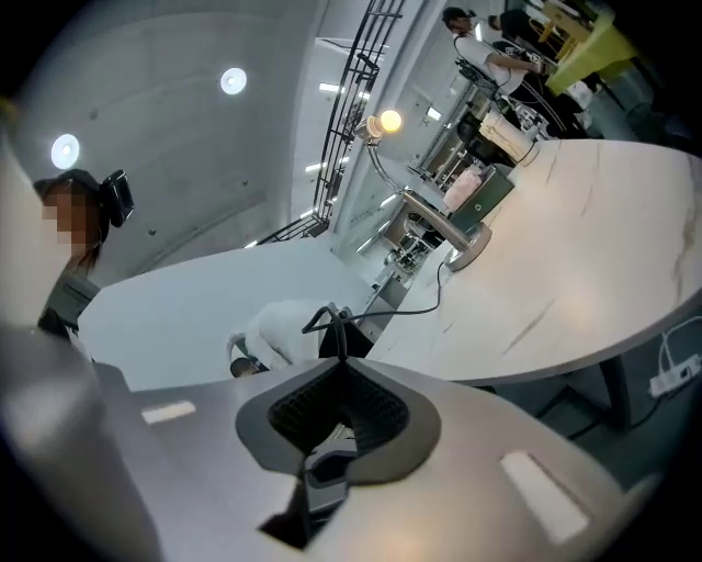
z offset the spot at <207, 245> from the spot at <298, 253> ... 2.64 m
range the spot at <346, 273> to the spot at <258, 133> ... 4.82 m
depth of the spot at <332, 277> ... 2.31 m
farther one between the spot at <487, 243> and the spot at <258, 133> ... the spot at <258, 133>
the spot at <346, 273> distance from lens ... 2.39 m
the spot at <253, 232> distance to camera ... 6.53 m
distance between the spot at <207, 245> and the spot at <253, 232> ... 2.04 m
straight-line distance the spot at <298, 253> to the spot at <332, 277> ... 0.61 m
